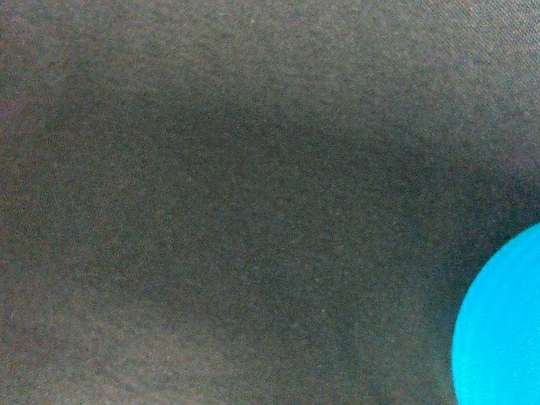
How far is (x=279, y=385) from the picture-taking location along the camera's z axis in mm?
111

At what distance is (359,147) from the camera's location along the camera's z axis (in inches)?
4.34

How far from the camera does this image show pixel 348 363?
110 millimetres

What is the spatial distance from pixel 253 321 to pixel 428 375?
0.127 ft

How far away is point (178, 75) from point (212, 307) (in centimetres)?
5.1

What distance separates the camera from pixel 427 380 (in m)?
0.110

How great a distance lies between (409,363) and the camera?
4.33 inches

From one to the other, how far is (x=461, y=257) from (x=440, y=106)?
0.032 m

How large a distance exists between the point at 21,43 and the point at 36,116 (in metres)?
0.016

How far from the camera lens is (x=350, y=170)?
0.362ft

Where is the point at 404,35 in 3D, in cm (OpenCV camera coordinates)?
(2.8, -3.6, 11.0)

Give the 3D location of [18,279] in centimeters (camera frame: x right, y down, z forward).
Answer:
(-5.5, 1.7, 11.2)

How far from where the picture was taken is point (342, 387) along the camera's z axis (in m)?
0.110

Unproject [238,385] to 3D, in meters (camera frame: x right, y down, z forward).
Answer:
(-0.007, 0.039, 0.111)

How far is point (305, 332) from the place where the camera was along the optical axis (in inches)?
4.35

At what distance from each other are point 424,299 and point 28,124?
93 millimetres

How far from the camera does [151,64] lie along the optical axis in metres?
0.111

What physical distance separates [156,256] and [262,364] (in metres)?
0.033
